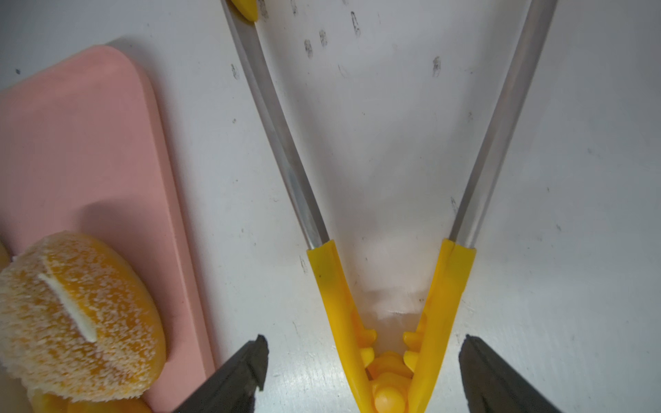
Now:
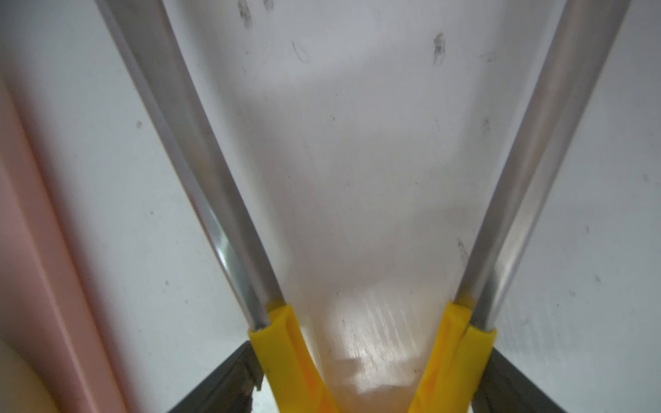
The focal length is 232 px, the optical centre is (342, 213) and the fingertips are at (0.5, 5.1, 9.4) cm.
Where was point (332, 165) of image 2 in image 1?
[361, 146]
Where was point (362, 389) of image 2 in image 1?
[381, 315]
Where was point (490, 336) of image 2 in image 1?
[471, 251]
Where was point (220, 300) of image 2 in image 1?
[278, 243]
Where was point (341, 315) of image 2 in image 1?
[365, 254]
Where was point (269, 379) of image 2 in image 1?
[318, 282]
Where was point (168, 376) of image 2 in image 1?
[237, 301]
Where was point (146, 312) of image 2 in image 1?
[226, 252]
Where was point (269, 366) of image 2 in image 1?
[319, 272]
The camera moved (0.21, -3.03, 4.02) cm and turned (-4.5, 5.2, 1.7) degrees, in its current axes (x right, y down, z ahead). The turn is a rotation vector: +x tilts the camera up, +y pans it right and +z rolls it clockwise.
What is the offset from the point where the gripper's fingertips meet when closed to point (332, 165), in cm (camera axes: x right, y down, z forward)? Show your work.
Same point in image 1: (361, 146)
Lens distortion: small
Without the rotation = (361, 146) rotated by (4.5, -5.2, -1.7) degrees = (338, 126)
Parallax in y = 126 − 165 = -39 px
Pixels from centre = 126 − 213 = -87 px
Depth = (focal length × move down − pixels from centre × move ahead) / parallax = (232 × (-3.03) − (-87) × 4.02) / (-39) = (-702.96 − (-349.74)) / (-39) = -353.22 / (-39) = 9.1 cm
Right of the camera ≈ -0.4 cm
Down from the camera ≈ -1.7 cm
From the fingertips = (right, down, depth) − fingertips = (-0.4, -1.7, 9.1) − (0.5, 5.1, 9.4) = (-0.9, -6.8, -0.3) cm
Between the fingers? no
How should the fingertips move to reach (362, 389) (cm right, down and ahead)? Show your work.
Same point in image 1: (381, 315)
Lens distortion: small
Without the rotation = (381, 315) rotated by (4.5, -5.2, -1.7) degrees = (361, 292)
Parallax in y = 292 − 389 = -97 px
Pixels from centre = 292 − 213 = 79 px
Depth = (focal length × move down − pixels from centre × move ahead) / parallax = (232 × (-3.03) − 79 × 4.02) / (-97) = (-702.96 − 317.58) / (-97) = -1020.54 / (-97) = 10.5 cm
Right of the camera ≈ 0.9 cm
Down from the camera ≈ 7.4 cm
From the fingertips = (right, down, depth) − fingertips = (0.9, 7.4, 10.5) − (0.5, 5.1, 9.4) = (0.4, 2.3, 1.1) cm
Between the fingers? no
